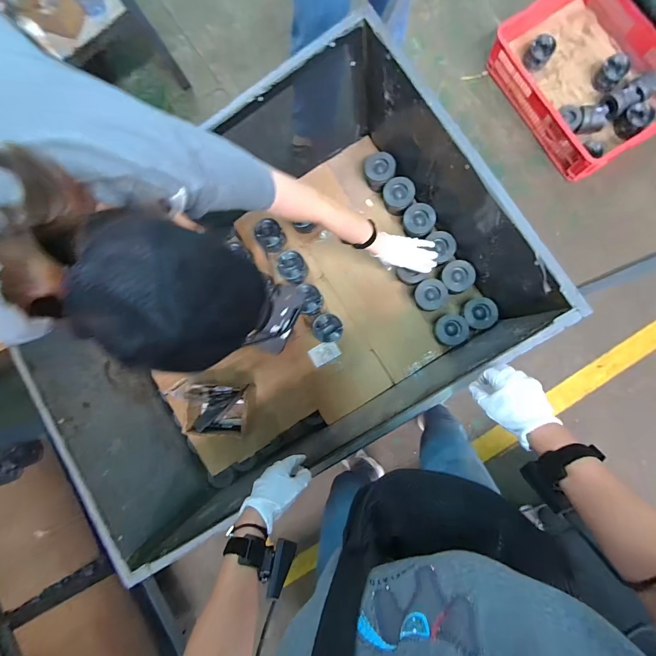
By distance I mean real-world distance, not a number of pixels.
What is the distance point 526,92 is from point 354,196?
749 mm

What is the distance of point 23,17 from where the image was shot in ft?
3.791

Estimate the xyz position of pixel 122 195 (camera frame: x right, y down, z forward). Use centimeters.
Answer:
(-23.8, -15.4, 40.0)

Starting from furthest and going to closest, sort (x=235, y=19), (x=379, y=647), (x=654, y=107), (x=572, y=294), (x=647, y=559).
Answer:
(x=235, y=19) → (x=654, y=107) → (x=572, y=294) → (x=647, y=559) → (x=379, y=647)

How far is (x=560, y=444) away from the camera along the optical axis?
449mm

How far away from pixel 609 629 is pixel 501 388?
35.4 centimetres

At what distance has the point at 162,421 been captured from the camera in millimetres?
1101

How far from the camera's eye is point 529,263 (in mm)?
679

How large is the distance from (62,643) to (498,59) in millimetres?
2522

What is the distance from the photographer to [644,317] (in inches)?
45.56

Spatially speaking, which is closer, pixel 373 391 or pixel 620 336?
pixel 373 391

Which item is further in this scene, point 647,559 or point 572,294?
point 572,294

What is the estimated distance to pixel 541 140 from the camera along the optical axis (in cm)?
124.8

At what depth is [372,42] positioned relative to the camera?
0.773 m

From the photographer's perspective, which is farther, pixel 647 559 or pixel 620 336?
pixel 620 336

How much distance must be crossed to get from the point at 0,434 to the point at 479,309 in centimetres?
158.7

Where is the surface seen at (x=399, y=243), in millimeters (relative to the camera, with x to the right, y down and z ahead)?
(187, -222, 908)

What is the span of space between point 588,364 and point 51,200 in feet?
4.902

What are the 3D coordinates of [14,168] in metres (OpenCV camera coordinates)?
(-0.332, -0.169, 0.364)

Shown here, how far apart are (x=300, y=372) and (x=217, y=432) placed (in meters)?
0.311

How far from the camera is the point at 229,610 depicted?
401mm

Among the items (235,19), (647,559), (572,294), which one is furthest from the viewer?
(235,19)

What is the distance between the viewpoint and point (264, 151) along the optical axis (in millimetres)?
1366
